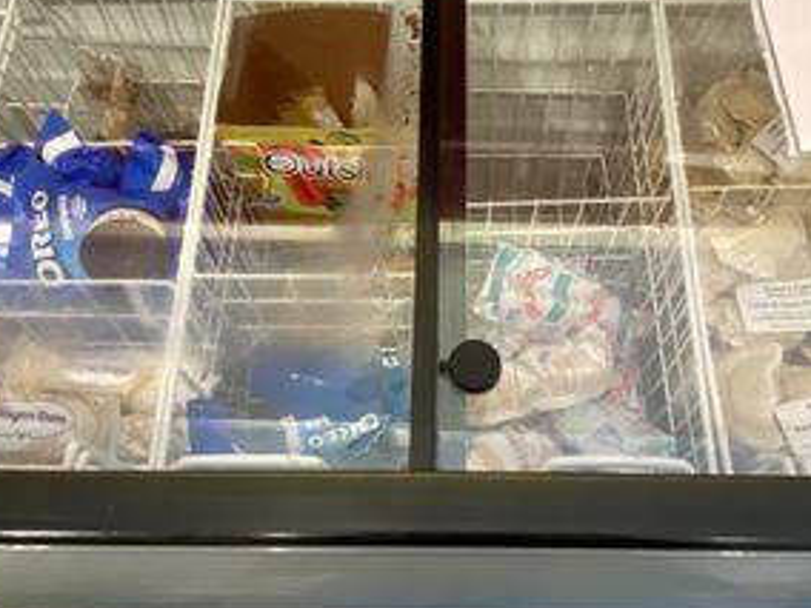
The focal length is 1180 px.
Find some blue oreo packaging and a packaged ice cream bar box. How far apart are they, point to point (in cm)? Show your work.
Blue oreo packaging: pixel (72, 209), depth ~ 98.0 cm
Packaged ice cream bar box: pixel (321, 172), depth ~ 101.7 cm
Difference in the image plane ~ 20.5 cm
Depth difference = 101.7 - 98.0 = 3.7 cm
Distance = sqrt(difference in the image plane**2 + depth difference**2) = sqrt(20.5**2 + 3.7**2) = 20.8 cm
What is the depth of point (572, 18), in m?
1.112
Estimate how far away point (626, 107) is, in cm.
110.4
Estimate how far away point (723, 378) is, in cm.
86.4
